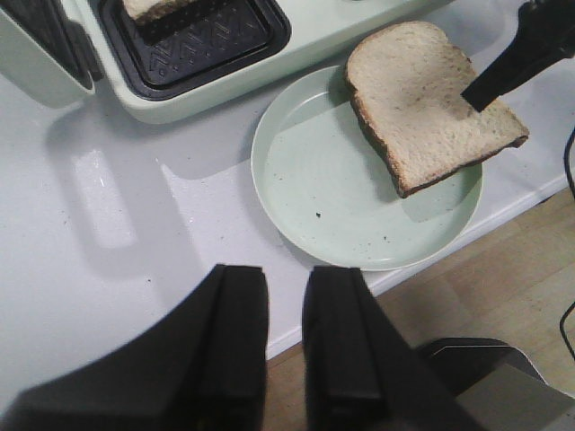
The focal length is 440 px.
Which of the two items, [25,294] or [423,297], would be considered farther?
[423,297]

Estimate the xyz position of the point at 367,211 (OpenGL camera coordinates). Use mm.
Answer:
(64, -13, -355)

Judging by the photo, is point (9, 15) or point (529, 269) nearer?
point (9, 15)

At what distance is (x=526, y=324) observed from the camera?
109.6 centimetres

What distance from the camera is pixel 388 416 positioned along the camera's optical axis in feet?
0.22

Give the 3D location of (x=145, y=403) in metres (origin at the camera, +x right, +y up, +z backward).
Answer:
(-0.019, -0.028, -0.060)

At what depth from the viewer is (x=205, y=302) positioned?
0.304ft

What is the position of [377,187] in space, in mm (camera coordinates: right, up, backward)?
(74, 7, -363)

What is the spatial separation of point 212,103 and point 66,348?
0.21m

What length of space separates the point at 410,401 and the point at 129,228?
0.32 meters

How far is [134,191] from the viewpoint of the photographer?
36.6 cm

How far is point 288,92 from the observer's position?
380 mm

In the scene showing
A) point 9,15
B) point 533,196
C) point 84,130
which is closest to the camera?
point 9,15

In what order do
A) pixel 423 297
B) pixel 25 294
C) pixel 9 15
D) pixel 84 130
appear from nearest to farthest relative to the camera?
pixel 9 15, pixel 25 294, pixel 84 130, pixel 423 297

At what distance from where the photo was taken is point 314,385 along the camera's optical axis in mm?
82

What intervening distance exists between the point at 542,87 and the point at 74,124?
16.54 inches

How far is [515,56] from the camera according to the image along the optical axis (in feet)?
0.94

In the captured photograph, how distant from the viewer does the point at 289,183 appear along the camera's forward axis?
1.193ft

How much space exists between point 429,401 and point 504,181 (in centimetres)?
34.1

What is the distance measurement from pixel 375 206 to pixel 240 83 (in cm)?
14.7

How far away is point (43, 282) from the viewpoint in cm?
33.8

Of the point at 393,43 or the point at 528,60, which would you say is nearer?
the point at 528,60

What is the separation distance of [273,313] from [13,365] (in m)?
0.19
